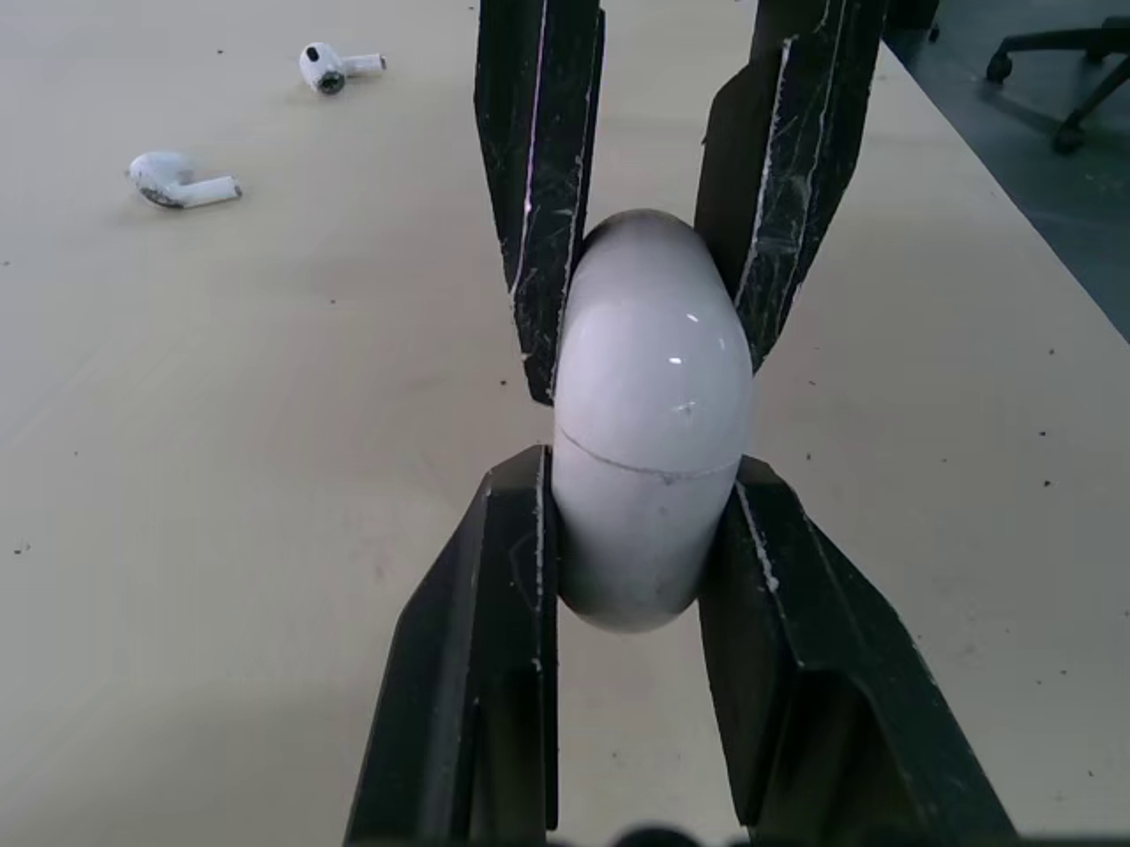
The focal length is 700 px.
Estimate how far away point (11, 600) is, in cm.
12.3
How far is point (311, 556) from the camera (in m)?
0.130
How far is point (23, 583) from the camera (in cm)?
12.6
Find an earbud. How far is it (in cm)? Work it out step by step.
Pixel: (163, 175)
Endpoints: (131, 179), (233, 179)
Apparent size = 233 - 131 = 102 px
True size: about 2.8 cm
Depth = focal length * true size / apparent size = 700 * 2.8 / 102 = 19.2 cm
